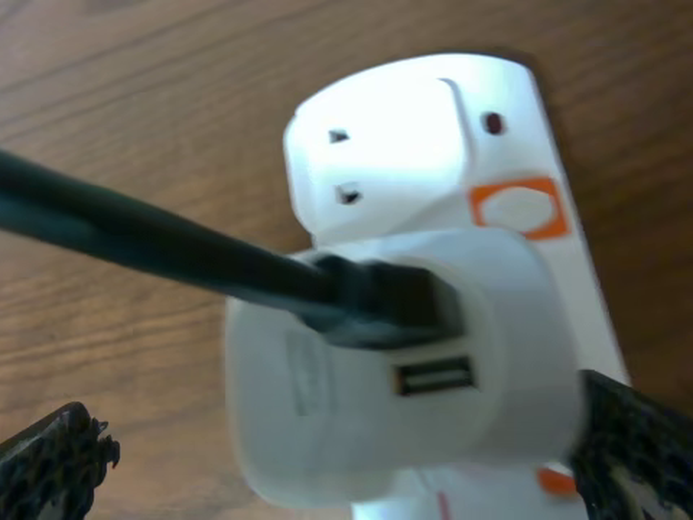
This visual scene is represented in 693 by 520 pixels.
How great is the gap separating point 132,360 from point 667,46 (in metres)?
0.20

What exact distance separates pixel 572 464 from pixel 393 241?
5.3 centimetres

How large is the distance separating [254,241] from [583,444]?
0.11m

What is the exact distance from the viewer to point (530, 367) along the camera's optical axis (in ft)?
0.25

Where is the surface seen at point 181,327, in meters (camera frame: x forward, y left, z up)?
(0.165, 0.060, -0.024)

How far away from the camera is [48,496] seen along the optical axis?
73mm

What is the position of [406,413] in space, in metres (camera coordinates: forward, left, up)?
(0.080, -0.010, -0.026)

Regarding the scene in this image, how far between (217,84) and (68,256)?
9.6cm

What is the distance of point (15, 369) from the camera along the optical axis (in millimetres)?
188

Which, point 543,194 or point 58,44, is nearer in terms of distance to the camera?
point 543,194

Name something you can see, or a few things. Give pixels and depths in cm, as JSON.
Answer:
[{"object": "orange-red switch", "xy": [519, 205], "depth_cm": 11.5}, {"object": "white adapter", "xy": [360, 383], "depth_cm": 8.3}]

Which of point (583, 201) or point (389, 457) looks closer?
point (389, 457)

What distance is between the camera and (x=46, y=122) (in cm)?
21.3

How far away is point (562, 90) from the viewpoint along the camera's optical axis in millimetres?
140

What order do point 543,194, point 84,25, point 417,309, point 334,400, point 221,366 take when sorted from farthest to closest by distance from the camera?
point 84,25
point 221,366
point 543,194
point 334,400
point 417,309

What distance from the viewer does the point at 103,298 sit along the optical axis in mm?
180

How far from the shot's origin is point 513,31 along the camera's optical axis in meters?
0.15

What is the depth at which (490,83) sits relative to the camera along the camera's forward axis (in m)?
0.12
